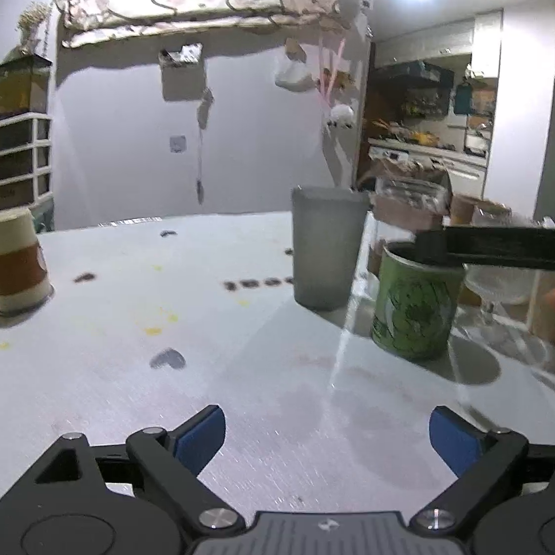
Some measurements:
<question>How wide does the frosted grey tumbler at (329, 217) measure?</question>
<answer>Best guess: 6.2 centimeters.</answer>
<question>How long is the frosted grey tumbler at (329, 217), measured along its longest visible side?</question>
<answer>close to 12.3 centimeters</answer>
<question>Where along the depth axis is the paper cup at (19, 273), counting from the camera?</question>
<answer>Looks like 28.6 centimeters.</answer>
